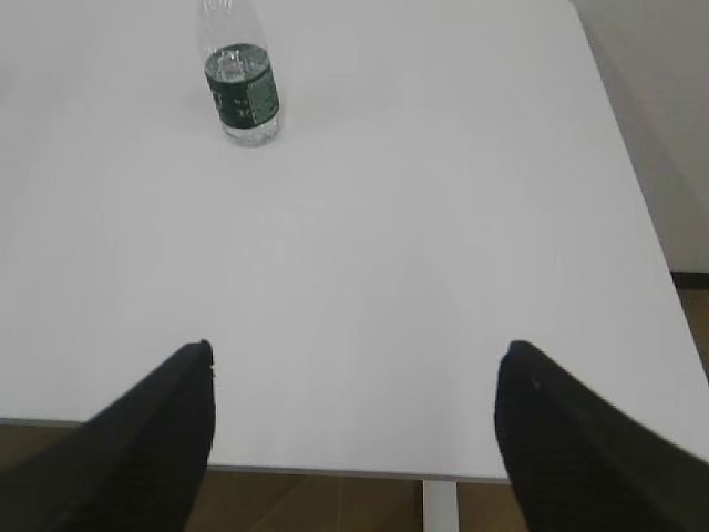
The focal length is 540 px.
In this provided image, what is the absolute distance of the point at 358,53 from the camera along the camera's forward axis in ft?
2.003

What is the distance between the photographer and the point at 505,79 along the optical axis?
0.588 metres

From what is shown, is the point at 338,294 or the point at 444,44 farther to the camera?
the point at 444,44

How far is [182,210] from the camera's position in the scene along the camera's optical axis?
0.478 m

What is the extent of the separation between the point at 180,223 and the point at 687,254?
3.455 ft

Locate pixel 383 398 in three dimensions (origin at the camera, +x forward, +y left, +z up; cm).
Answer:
(38.3, -1.9, -10.7)

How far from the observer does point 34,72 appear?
0.578m

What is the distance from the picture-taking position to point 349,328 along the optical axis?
41.4 centimetres

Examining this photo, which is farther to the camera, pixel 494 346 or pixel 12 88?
pixel 12 88

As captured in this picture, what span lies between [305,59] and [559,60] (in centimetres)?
28.3

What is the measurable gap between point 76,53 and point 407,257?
435 millimetres

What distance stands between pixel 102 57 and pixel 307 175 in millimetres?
286

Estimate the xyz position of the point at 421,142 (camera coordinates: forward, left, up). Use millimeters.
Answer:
(531, -63, 101)

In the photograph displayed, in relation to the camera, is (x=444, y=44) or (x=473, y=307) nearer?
(x=473, y=307)

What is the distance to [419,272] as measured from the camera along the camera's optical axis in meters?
0.445

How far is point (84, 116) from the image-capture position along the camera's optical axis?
543mm

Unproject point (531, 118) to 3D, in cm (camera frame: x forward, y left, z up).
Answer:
(55.5, -17.7, 13.0)

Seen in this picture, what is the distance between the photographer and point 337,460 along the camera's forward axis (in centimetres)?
35.9

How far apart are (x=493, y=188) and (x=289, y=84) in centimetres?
24.3

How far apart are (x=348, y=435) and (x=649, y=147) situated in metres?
0.752

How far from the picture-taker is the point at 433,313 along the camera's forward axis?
42.3 cm
